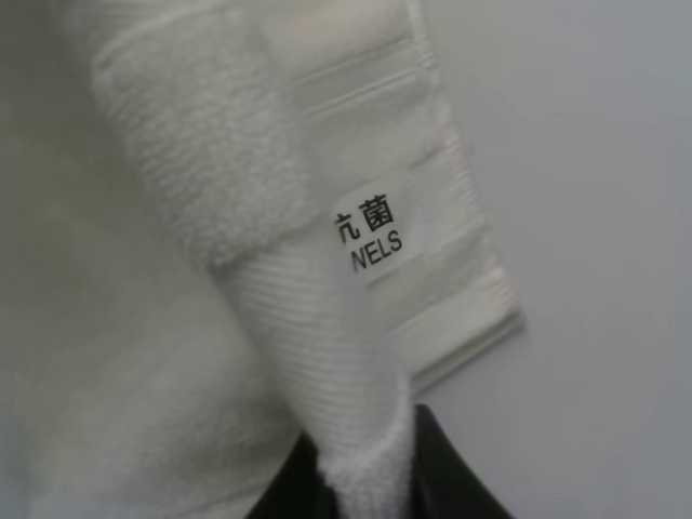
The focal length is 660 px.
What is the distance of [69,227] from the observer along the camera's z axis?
186 mm

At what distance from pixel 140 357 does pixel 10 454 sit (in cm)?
4.3

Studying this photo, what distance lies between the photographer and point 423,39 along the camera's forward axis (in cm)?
22.3

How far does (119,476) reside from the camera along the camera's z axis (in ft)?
0.620

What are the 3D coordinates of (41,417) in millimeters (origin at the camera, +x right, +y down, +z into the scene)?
(-86, 44, 187)

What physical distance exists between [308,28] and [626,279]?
155mm

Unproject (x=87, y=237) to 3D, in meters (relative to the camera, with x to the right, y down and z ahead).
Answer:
(-0.074, -0.007, 0.188)

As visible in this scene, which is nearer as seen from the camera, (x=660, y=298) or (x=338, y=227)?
(x=338, y=227)

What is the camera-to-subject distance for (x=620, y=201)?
257mm

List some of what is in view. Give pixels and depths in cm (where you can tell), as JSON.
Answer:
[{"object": "border band", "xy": [324, 325]}, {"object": "printed label", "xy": [369, 235], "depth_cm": 21.8}]

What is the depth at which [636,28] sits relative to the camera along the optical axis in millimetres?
256

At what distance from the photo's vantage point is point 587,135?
25.0 centimetres

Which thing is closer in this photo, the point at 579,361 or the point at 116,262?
the point at 116,262

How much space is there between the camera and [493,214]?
0.236m

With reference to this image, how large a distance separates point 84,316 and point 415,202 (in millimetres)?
110

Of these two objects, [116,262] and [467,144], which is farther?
[467,144]

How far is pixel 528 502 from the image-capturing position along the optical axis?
0.247 meters

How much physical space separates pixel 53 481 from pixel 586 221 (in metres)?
0.200
